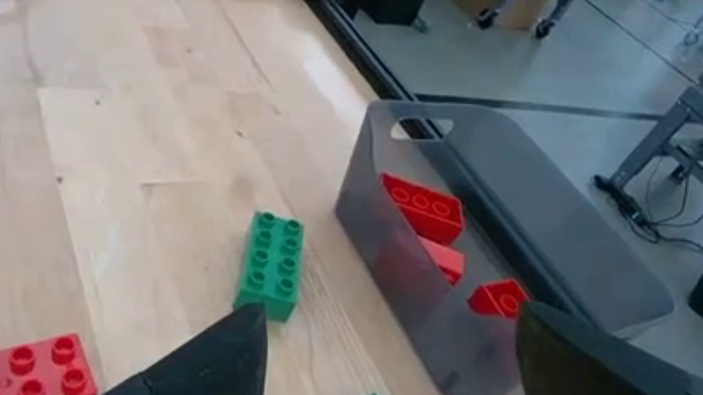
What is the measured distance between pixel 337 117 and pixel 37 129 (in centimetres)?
23.5

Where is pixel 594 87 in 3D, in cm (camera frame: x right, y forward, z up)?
(145.2, 349.7, 65.5)

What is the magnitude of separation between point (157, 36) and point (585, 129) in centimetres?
286.7

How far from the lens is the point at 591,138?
9.596ft

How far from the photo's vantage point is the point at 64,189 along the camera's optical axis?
32.3 centimetres

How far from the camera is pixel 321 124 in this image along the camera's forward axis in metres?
0.48

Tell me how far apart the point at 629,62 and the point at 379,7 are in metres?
2.19

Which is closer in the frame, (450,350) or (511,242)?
(450,350)

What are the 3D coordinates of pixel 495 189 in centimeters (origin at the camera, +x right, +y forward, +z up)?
(10.9, 44.0, 0.6)

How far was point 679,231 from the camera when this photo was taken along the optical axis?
8.272 feet

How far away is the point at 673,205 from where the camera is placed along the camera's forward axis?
8.824ft

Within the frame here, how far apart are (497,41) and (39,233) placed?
3408 mm

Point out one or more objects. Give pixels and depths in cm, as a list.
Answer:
- gray bin [543, 242]: 41.1 cm
- red block [0, 381]: 21.8 cm

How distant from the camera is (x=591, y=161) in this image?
8.957 ft

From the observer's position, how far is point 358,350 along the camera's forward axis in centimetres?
32.4

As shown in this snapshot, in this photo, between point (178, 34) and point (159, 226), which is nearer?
point (159, 226)

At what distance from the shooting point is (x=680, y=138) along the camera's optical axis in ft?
8.86

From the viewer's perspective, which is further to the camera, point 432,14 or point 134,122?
point 432,14
